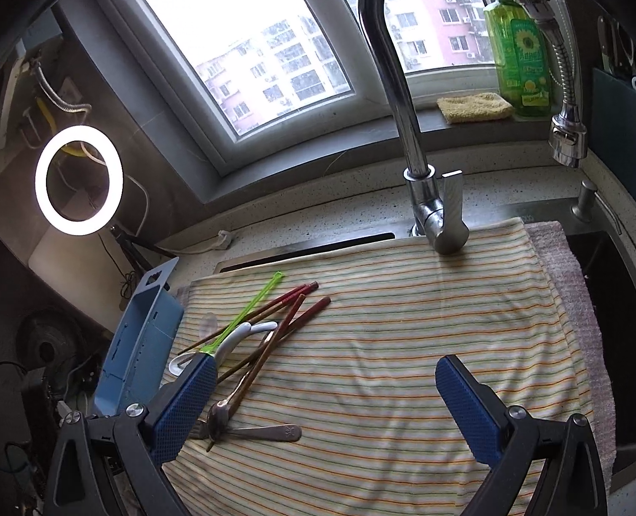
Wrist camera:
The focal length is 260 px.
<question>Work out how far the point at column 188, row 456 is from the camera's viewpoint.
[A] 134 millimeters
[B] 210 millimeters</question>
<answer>[B] 210 millimeters</answer>
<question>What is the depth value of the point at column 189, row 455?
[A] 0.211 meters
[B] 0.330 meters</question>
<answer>[A] 0.211 meters</answer>
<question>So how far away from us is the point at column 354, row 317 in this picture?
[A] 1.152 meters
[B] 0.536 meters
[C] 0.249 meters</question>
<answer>[C] 0.249 meters</answer>
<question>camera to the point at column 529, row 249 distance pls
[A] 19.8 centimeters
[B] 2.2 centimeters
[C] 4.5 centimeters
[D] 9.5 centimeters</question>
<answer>[A] 19.8 centimeters</answer>
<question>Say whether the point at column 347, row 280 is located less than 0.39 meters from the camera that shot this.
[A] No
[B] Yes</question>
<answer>[B] Yes</answer>
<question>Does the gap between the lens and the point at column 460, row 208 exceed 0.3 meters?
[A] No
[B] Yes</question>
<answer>[A] No</answer>
